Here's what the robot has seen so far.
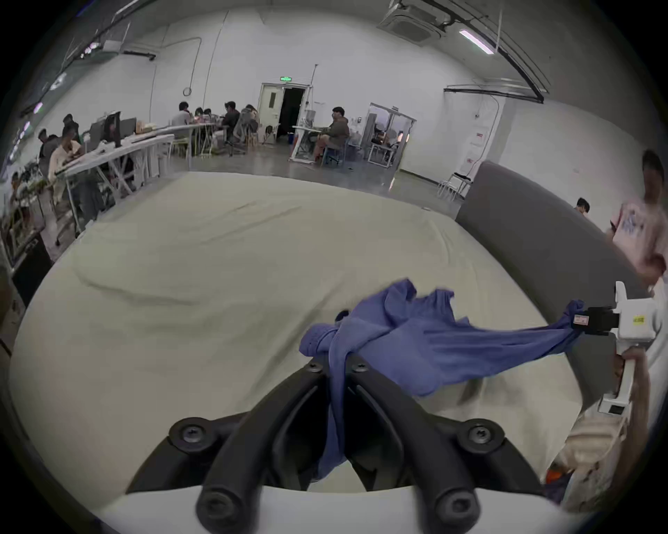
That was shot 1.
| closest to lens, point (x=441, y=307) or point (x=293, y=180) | point (x=441, y=307) |
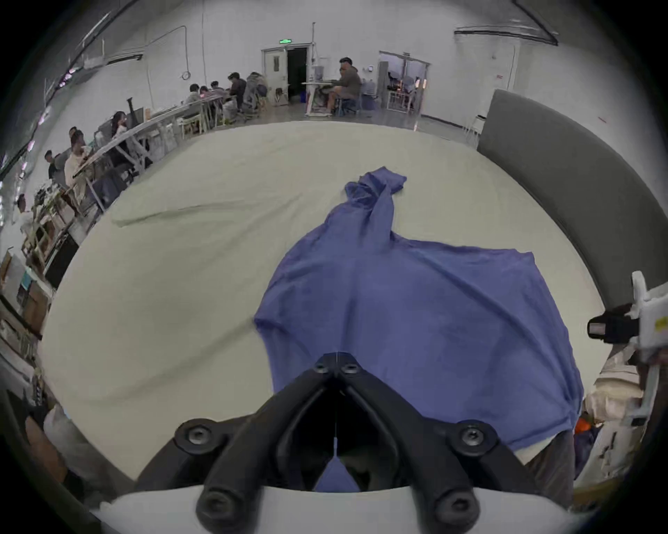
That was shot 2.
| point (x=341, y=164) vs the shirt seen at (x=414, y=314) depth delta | 278 mm |
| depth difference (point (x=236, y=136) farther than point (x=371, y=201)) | 389 mm |
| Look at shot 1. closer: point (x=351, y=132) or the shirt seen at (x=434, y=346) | the shirt seen at (x=434, y=346) |
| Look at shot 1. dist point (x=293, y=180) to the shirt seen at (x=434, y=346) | 1049 mm |
